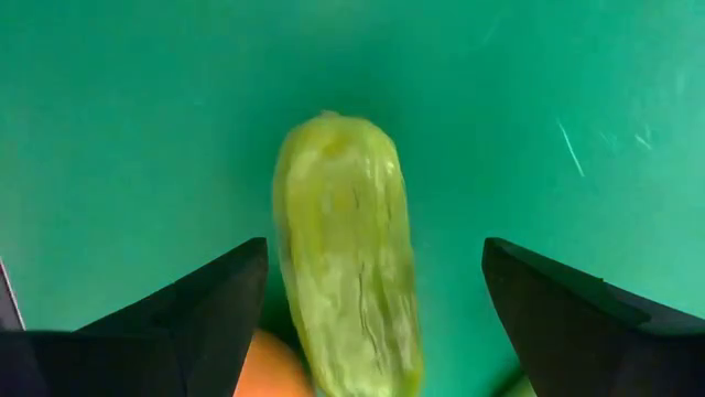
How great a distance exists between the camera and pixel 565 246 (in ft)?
0.475

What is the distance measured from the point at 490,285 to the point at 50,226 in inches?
6.88

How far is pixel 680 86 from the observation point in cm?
12.6

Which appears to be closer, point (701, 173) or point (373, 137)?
point (373, 137)

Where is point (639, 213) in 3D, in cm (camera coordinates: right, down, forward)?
(11.4, 0.7, 14.0)

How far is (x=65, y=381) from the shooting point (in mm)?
38

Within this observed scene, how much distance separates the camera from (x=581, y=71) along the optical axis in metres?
0.125

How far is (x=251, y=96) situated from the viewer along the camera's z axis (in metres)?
0.131

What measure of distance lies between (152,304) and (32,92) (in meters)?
0.122

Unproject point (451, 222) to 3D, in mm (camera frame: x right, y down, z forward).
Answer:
(40, 10, 143)

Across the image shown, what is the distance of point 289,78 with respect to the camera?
129mm

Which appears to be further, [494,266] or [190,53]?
[190,53]

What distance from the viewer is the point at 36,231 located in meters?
0.150

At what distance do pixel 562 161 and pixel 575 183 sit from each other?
0.011 m

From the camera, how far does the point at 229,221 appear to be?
5.75 inches

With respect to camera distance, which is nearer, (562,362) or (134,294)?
(562,362)

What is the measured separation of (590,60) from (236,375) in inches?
5.82
